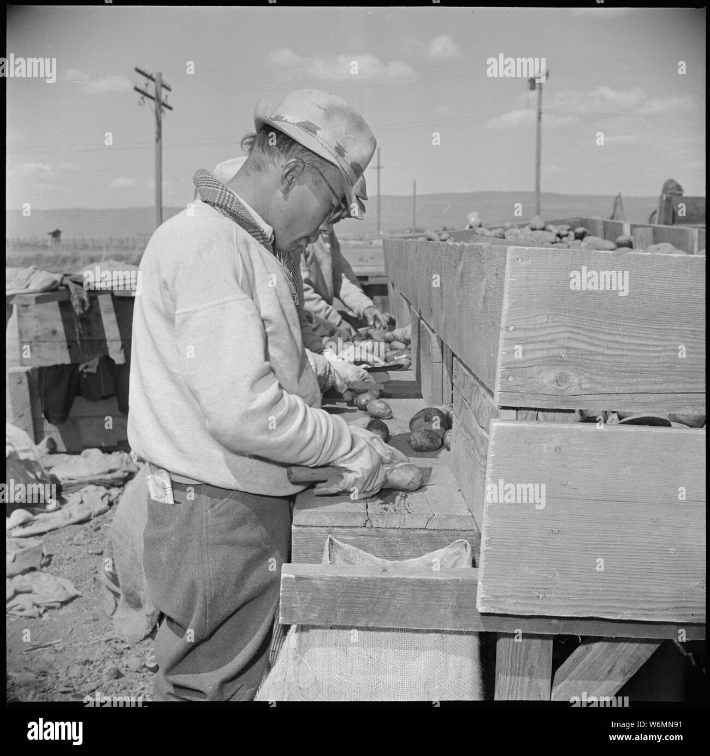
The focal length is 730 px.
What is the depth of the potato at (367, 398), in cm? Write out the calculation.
Opposite edges: (359, 409), (377, 392)
Physical span: about 11.1 cm
Apparent span = sqrt((377 - 359)^2 + (409 - 392)^2) = 25 px
Depth = focal length * physical span / apparent span = 730 * 11.1 / 25 = 324.1 cm
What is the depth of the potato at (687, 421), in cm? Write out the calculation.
Opposite edges: (668, 419), (705, 419)
Physical span: about 9.5 cm
Apparent span = 705 - 668 = 37 px
Depth = focal length * physical span / apparent span = 730 * 9.5 / 37 = 187.4 cm
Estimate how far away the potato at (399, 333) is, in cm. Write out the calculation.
Opposite edges: (384, 335), (411, 335)
Physical span: about 20.2 cm
Apparent span = 411 - 384 = 27 px
Depth = focal length * physical span / apparent span = 730 * 20.2 / 27 = 546.1 cm
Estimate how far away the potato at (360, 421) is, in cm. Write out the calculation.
Opposite edges: (348, 424), (371, 419)
Physical span: about 8.7 cm
Apparent span = sqrt((371 - 348)^2 + (424 - 419)^2) = 24 px
Depth = focal length * physical span / apparent span = 730 * 8.7 / 24 = 264.6 cm
